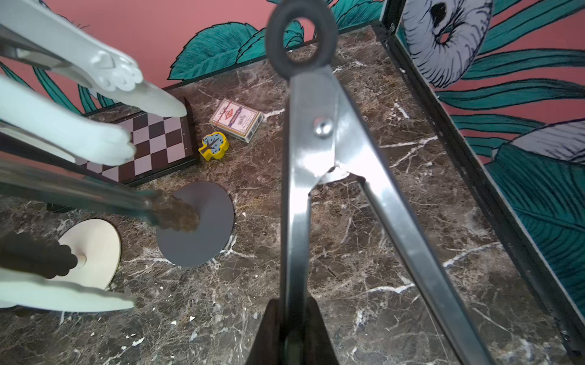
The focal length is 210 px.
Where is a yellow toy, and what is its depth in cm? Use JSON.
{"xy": [216, 145], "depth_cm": 39.2}
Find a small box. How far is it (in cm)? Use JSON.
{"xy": [234, 118], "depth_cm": 40.2}
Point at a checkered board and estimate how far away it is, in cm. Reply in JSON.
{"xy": [161, 136], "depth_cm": 39.6}
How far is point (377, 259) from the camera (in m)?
0.308
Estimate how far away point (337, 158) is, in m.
0.062
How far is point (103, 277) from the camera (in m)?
0.343
